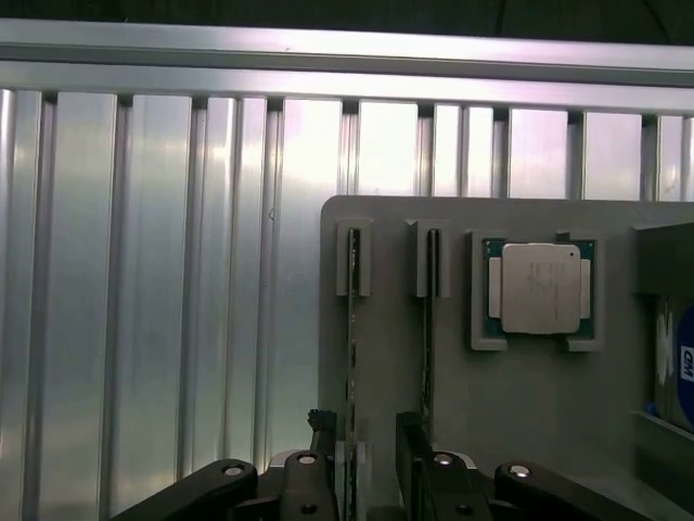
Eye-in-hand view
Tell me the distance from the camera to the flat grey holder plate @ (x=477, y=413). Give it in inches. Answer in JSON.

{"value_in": 8}

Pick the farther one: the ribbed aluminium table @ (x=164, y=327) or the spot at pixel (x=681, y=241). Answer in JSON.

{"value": "ribbed aluminium table @ (x=164, y=327)"}

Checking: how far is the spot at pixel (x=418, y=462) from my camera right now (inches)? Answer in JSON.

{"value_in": 4}

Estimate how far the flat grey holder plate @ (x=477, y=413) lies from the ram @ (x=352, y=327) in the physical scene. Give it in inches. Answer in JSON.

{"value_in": 3}

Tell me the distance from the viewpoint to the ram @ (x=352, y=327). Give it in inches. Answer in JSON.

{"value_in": 8}

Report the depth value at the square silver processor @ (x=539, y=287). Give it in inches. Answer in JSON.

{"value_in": 8}

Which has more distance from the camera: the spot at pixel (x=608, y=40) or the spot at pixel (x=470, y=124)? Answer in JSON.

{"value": "spot at pixel (x=608, y=40)"}

